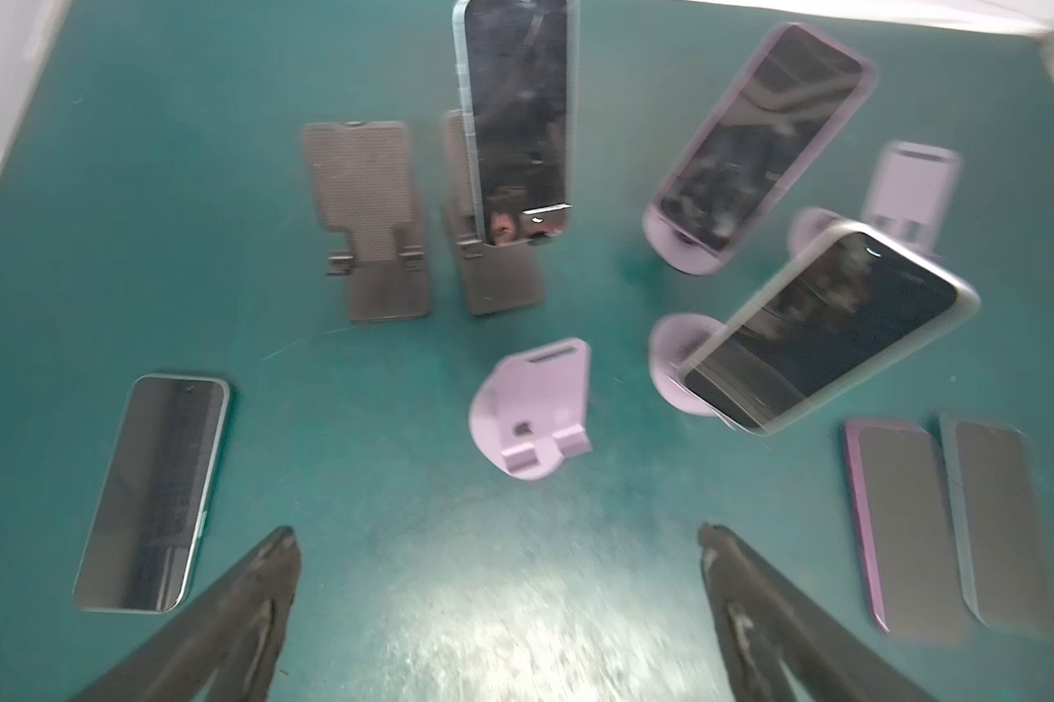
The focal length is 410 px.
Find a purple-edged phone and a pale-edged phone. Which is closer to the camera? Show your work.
Purple-edged phone: at (800, 87), depth ~ 29.4 cm
Pale-edged phone: at (857, 301), depth ~ 22.6 cm
Depths: 22.6 < 29.4
Closer: pale-edged phone
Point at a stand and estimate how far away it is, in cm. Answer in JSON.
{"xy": [526, 419], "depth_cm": 26.4}
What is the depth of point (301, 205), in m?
0.377
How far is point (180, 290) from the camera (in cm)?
34.5
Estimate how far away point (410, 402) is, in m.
0.333
